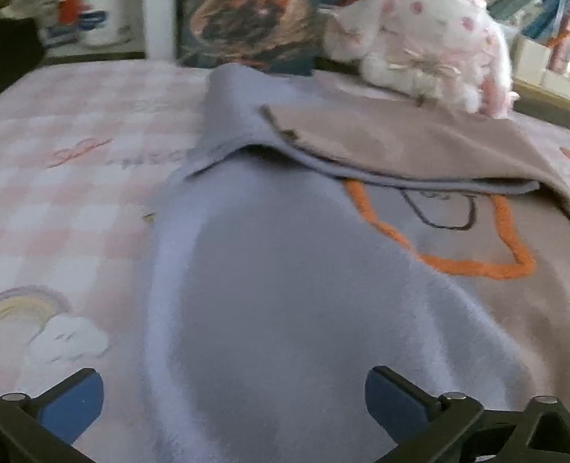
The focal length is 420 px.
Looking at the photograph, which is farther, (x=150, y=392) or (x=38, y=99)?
(x=38, y=99)

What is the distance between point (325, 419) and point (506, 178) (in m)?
0.281

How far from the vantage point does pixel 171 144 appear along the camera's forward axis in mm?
339

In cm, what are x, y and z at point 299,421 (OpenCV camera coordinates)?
(0.7, 7.8, 16.2)

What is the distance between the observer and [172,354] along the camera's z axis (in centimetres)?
18.4

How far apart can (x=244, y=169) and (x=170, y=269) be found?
0.104m

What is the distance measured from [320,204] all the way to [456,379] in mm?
140

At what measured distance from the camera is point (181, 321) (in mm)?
198

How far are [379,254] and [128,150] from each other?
218 mm

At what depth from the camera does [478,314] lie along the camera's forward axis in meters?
0.213

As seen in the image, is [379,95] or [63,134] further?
[379,95]

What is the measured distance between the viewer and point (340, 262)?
0.765 feet

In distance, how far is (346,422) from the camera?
0.164 meters

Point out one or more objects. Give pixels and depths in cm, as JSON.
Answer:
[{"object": "sweater", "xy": [292, 287], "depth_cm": 21.7}, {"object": "plush toy", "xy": [432, 35], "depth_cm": 44.0}]

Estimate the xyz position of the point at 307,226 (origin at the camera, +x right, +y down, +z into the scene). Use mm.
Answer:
(14, -3, 256)

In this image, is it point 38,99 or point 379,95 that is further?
point 379,95

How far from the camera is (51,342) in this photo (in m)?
0.184

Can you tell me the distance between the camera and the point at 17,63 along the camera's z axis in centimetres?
44.8
